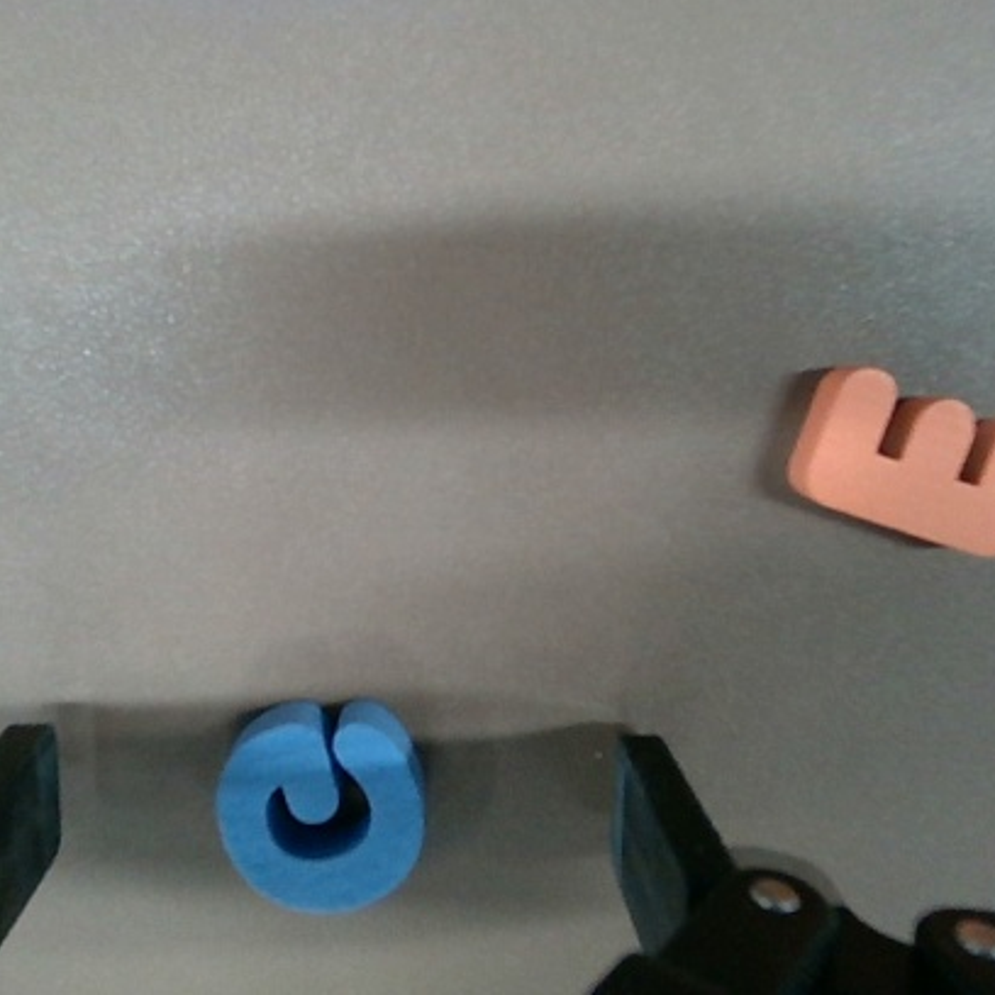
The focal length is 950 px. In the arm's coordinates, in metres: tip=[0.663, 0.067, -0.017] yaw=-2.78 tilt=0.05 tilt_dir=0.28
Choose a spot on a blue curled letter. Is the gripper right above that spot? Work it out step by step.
Blue curled letter: at (320, 813)
Going straight down, the gripper lands at: (336, 777)
Gap right in the image ≈ 0.000 m
Gap up in the image ≈ 0.003 m
Image right, in the arm's axes = (cos(yaw), sin(yaw)) = (cos(-2.78), sin(-2.78)) = (-0.935, -0.354)
Image up, in the arm's axes = (-sin(yaw), cos(yaw)) = (0.354, -0.935)
Move = gap right × image right + gap up × image up = 0.000 × (-0.935, -0.354) + 0.003 × (0.354, -0.935) = (0.001, -0.003) m
New position = tip + move = (0.663, 0.067) + (0.001, -0.003) = (0.664, 0.064) m
Length of the move = √(0.001² + (-0.003)²) = 0.003 m
Lined up (within 0.02 m)? 0.003 < 0.02, so yes
